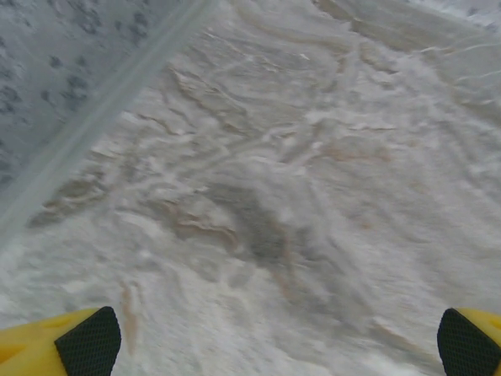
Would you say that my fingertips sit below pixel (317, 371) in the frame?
no
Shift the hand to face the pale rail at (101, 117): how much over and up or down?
170 mm to the left / 10 mm up
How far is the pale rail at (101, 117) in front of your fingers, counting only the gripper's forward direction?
~249 mm
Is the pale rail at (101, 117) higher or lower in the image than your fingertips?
higher
